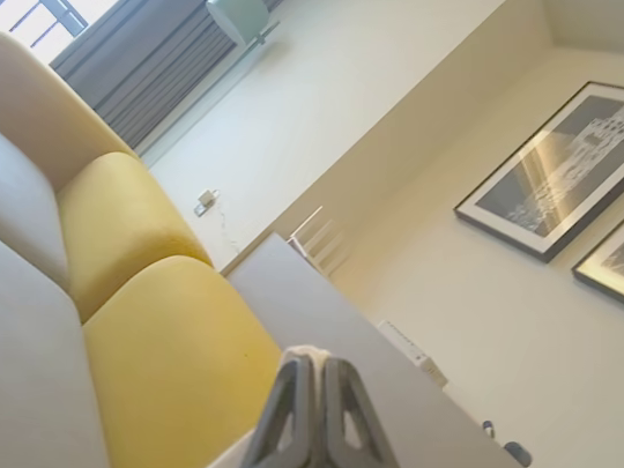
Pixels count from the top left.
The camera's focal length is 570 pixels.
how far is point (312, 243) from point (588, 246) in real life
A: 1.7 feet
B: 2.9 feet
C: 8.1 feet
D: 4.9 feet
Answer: B: 2.9 feet
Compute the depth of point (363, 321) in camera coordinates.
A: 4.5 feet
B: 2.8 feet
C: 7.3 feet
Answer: A: 4.5 feet
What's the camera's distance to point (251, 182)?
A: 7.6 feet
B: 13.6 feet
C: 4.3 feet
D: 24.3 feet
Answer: A: 7.6 feet
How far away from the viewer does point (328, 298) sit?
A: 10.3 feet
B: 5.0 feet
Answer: B: 5.0 feet
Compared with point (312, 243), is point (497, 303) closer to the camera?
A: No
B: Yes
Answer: B: Yes
